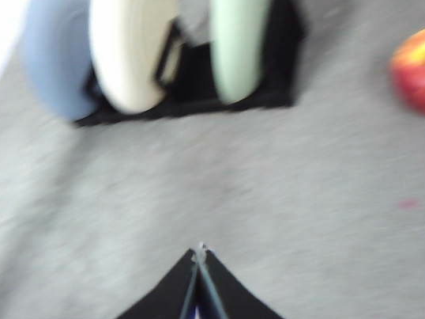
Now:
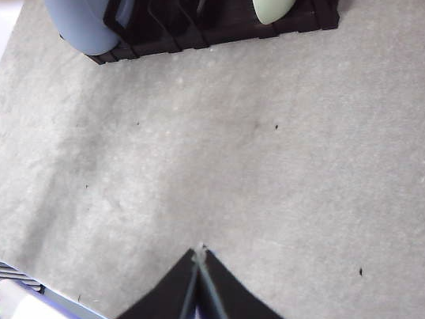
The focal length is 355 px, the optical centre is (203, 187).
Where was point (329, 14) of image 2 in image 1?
[288, 96]
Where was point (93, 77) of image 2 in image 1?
[70, 140]
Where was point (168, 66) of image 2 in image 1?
[144, 133]
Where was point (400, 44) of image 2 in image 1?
[351, 123]
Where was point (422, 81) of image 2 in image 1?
[371, 155]
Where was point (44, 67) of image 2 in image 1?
[21, 127]
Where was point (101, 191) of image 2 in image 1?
[76, 250]
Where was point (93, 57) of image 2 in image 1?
[71, 120]
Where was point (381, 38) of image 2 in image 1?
[335, 117]
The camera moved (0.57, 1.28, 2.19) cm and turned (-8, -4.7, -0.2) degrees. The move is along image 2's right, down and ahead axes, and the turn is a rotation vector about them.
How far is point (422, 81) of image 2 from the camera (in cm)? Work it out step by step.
In image 1: (371, 155)
Lens distortion: small
Without the rotation = (371, 155) rotated by (8, 4.7, 0.2) degrees = (413, 102)
Parallax in y = 102 − 81 = 21 px
Pixels from centre = 102 − 187 = -85 px
Depth = (focal length × move down − pixels from centre × move ahead) ÷ parallax = (355 × 1.28 − (-85) × 2.19) ÷ 21 = (454.4 − (-186.15)) ÷ 21 = 640.55 ÷ 21 = 30.5 cm
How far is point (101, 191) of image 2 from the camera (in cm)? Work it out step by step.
In image 1: (76, 250)
Lens distortion: small
Without the rotation = (76, 250) rotated by (8, 4.7, 0.2) degrees = (109, 198)
Parallax in x = 109 − 101 = 8 px, too small to triangulate
Depth by eye ≈ 51.3 cm
